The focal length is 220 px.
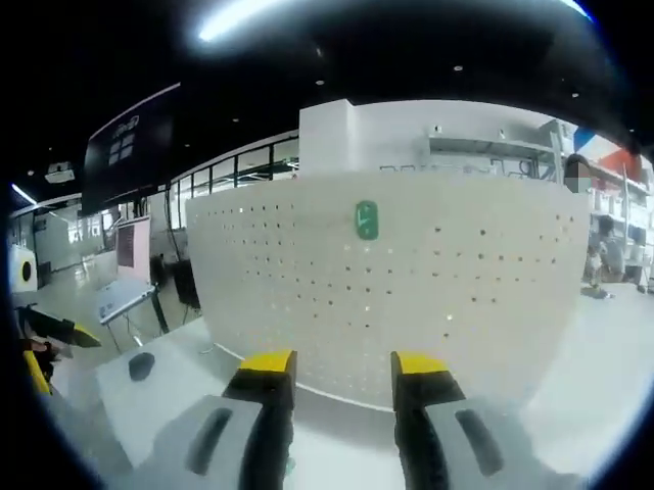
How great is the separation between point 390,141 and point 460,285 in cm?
276.7

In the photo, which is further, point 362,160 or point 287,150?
point 287,150

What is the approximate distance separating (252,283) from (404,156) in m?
2.66

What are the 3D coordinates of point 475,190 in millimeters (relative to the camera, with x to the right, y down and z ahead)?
(142, -63, 191)

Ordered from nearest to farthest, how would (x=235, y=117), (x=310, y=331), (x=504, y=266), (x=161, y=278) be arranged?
(x=504, y=266) < (x=310, y=331) < (x=235, y=117) < (x=161, y=278)

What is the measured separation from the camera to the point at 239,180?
4284mm

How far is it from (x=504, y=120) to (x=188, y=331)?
343.4 cm

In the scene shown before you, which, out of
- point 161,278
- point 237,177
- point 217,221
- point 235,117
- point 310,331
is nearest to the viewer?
point 310,331

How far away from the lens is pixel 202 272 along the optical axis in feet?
1.33

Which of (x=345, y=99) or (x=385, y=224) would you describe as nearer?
(x=385, y=224)

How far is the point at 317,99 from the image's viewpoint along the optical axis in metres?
2.46

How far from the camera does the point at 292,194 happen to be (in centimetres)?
27.5

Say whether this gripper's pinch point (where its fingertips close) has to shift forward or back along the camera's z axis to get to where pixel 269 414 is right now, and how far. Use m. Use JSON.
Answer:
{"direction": "back", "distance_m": 0.078}

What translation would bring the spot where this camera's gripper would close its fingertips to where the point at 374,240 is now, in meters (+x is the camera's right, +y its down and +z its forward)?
(0.027, -0.067, 0.118)

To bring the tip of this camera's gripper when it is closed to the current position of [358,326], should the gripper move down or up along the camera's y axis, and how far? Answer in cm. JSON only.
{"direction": "down", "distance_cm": 4.6}

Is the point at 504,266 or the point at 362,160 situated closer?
the point at 504,266

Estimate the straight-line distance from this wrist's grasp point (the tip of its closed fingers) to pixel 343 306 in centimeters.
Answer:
15.3

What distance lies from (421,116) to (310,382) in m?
2.97

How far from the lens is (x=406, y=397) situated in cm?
6.7

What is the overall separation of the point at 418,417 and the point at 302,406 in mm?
345

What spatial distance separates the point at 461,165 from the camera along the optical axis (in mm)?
2185

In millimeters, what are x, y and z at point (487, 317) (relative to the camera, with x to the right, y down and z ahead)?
(176, 81, 207)

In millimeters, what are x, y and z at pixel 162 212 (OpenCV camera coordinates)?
(-4282, -902, 3833)

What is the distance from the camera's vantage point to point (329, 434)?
0.805 ft

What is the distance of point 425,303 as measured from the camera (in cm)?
23.6

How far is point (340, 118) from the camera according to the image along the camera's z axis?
2486 mm

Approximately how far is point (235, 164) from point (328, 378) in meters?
5.10
